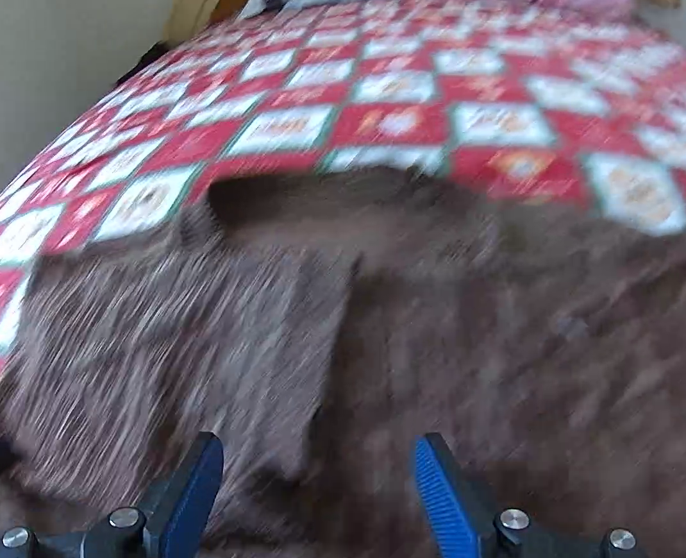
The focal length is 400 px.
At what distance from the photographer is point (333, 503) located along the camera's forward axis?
121mm

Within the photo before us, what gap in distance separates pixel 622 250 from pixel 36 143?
1.868 m

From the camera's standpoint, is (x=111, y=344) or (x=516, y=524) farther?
(x=111, y=344)

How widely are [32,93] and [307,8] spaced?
3.989ft

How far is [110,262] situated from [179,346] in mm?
109

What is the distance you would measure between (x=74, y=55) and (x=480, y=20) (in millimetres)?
1814

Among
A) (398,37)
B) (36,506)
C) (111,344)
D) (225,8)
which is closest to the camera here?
(36,506)

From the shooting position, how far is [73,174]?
1.365 feet

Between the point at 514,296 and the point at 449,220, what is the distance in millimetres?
62

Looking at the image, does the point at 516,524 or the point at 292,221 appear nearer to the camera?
the point at 516,524

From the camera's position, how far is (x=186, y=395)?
0.532 ft

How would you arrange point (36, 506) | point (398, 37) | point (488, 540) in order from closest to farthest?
1. point (488, 540)
2. point (36, 506)
3. point (398, 37)

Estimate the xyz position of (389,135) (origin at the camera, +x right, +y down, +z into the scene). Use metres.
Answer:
(0.037, -0.115, 0.296)

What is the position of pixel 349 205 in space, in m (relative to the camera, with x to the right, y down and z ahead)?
(0.004, -0.044, 0.233)

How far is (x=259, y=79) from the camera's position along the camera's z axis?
498 millimetres

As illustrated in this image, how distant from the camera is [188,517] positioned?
0.071 meters

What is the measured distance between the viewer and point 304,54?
1.795 feet

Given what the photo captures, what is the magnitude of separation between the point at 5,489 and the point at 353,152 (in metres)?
0.319

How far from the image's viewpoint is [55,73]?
49.84 inches

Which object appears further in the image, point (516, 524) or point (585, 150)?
point (585, 150)

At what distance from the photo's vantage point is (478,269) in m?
0.181

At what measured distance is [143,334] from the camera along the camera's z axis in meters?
0.189

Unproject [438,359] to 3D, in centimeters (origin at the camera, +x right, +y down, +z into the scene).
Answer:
(3.9, 3.2, 15.4)
